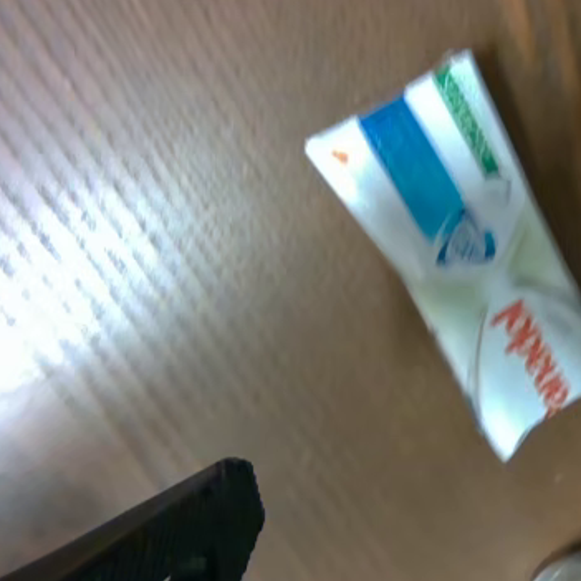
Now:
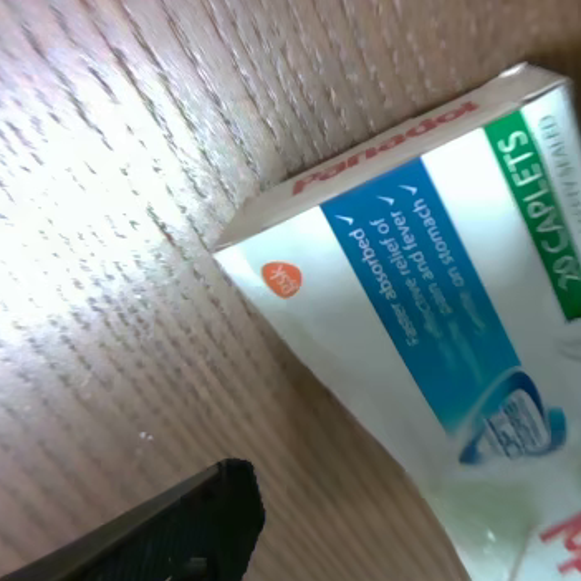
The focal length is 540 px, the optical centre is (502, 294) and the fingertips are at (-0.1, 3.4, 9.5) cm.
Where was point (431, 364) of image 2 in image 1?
[416, 203]
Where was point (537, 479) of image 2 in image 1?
[482, 278]
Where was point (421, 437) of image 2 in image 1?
[414, 248]
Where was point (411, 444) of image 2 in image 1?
[408, 253]
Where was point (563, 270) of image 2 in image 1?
[480, 151]
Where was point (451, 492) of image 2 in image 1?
[433, 286]
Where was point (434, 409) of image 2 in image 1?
[421, 229]
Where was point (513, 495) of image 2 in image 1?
[470, 290]
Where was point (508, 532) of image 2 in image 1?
[470, 317]
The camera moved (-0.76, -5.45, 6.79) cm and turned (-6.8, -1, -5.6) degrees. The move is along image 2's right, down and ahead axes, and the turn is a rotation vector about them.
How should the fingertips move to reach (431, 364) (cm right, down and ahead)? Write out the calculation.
Match in image 1: (416, 203)
Lens distortion: small
With the camera's turn undone = (416, 203) rotated by (6.8, 1, 5.6) degrees = (436, 128)
Shift in y = 128 - 364 = -236 px
Pixels from centre = 128 - 294 = -166 px
Depth = (focal length * move down - pixels from centre * move ahead) / shift = (540 * (-5.45) - (-166) * 6.79) / (-236) = (-2943 - (-1127.14)) / (-236) = -1815.86 / (-236) = 7.7 cm
Right of the camera = (x - centre x) * depth / focal length = (431 - 502) * 7.7 / 540 = -1.0 cm
Down from the camera = (y - centre y) * depth / focal length = (364 - 294) * 7.7 / 540 = 1.0 cm
From the fingertips = (right, down, depth) - fingertips = (-1.0, 1.0, 7.7) - (-0.1, 3.4, 9.5) = (-0.9, -2.4, -1.8) cm
Is that point where the fingertips would close? no
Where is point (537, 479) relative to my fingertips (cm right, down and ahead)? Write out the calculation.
Match in image 1: (482, 278)
Lens distortion: small
With the camera's turn undone = (482, 278) rotated by (6.8, 1, 5.6) degrees = (496, 212)
Shift in y = 212 - 479 = -267 px
Pixels from centre = 212 - 294 = -82 px
Depth = (focal length * move down - pixels from centre * move ahead) / shift = (540 * (-5.45) - (-82) * 6.79) / (-267) = (-2943 - (-556.78)) / (-267) = -2386.22 / (-267) = 8.9 cm
Right of the camera = (x - centre x) * depth / focal length = (537 - 502) * 8.9 / 540 = 0.6 cm
Down from the camera = (y - centre y) * depth / focal length = (479 - 294) * 8.9 / 540 = 3.0 cm
From the fingertips = (right, down, depth) - fingertips = (0.6, 3.0, 8.9) - (-0.1, 3.4, 9.5) = (0.7, -0.4, -0.6) cm
Is that point where the fingertips would close? yes
